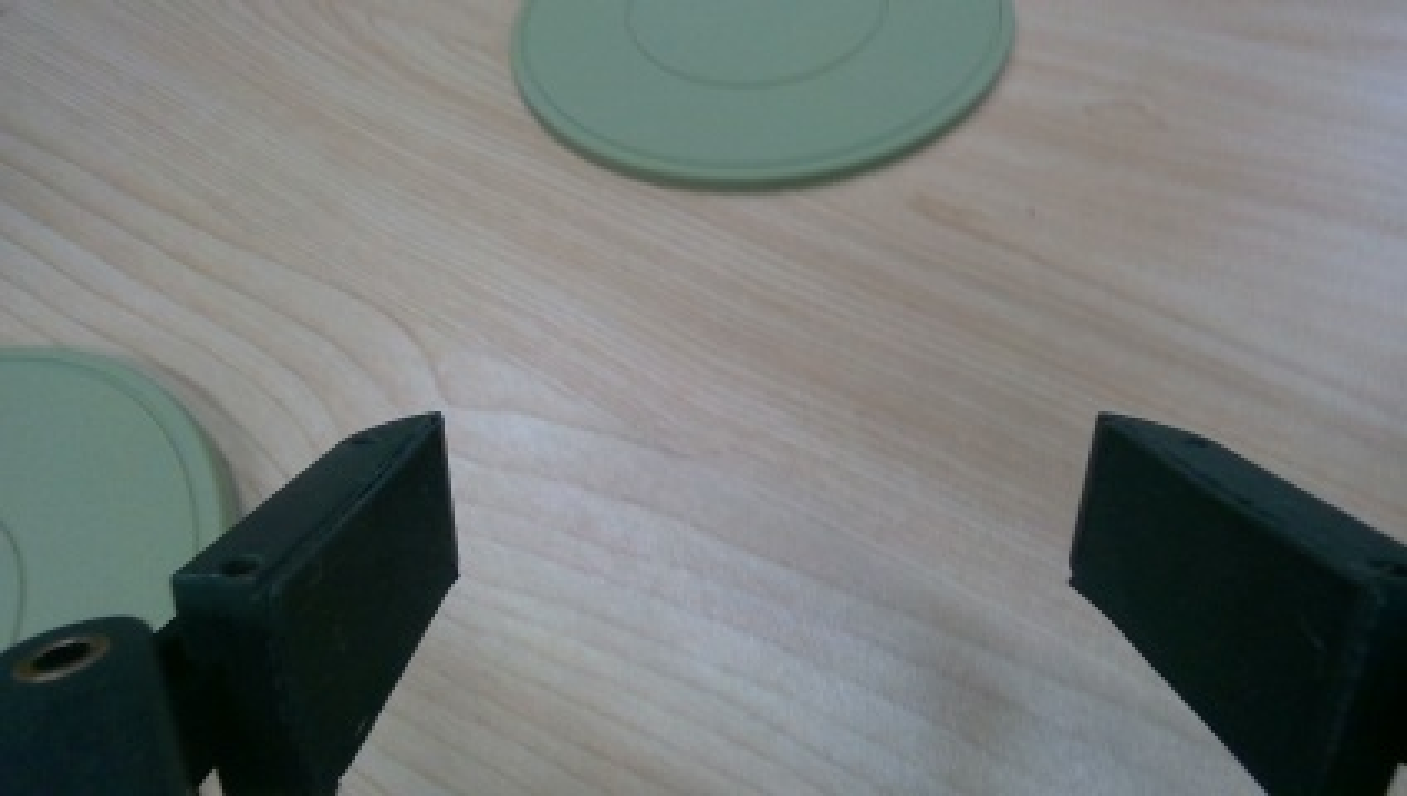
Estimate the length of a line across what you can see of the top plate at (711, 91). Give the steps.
True size ≈ 13.8 cm
Edge pixels: (525, 92), (983, 92)
Size in the image = 983 − 525 = 458 px
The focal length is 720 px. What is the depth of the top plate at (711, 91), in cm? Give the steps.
Distance from the camera = focal length × true size / size in the image = 720 × 13.8 / 458 = 21.7 cm
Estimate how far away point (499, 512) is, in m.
0.155
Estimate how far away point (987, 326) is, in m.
0.167
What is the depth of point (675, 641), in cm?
13.8
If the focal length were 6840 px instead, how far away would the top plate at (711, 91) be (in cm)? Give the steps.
Distance from the camera = focal length × true size / size in the image = 6840 × 13.8 / 458 = 206.1 cm
